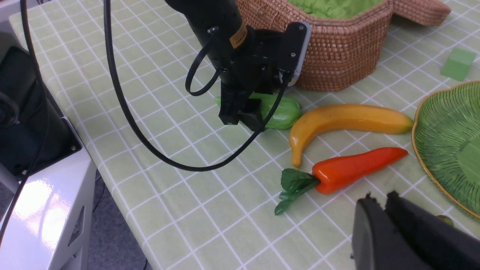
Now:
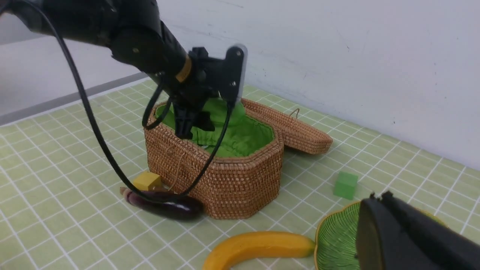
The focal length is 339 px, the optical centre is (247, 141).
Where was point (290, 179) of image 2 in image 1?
[390, 54]
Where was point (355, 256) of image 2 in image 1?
[457, 139]
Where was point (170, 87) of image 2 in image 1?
moved
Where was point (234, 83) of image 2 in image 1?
moved
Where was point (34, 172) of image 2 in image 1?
[128, 32]
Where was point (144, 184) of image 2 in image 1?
hidden
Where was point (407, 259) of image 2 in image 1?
on the gripper
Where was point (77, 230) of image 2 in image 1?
[171, 88]
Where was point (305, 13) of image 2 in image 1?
out of view
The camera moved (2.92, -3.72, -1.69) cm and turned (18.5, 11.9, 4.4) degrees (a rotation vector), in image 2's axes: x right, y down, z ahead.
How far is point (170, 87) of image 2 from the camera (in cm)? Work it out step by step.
Match in image 1: it moved, so can't triangulate
Depth ≈ 43.7 cm
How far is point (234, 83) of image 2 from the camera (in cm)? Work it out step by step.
Match in image 1: it moved, so can't triangulate
Depth ≈ 45.7 cm
